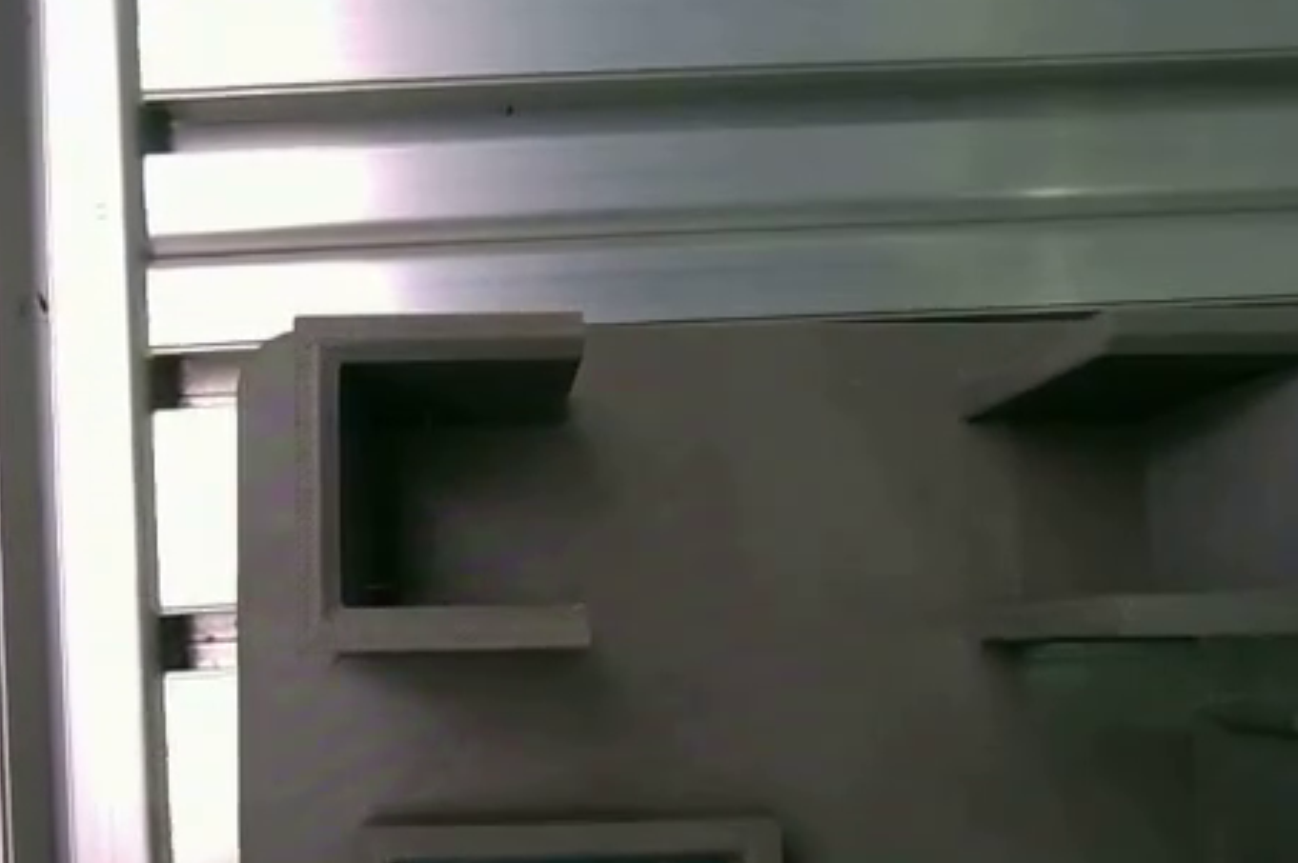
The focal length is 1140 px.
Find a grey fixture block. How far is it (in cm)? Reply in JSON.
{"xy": [1202, 458], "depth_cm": 15.4}
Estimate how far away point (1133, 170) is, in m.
0.18
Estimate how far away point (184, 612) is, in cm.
17.3
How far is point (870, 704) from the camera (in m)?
0.17
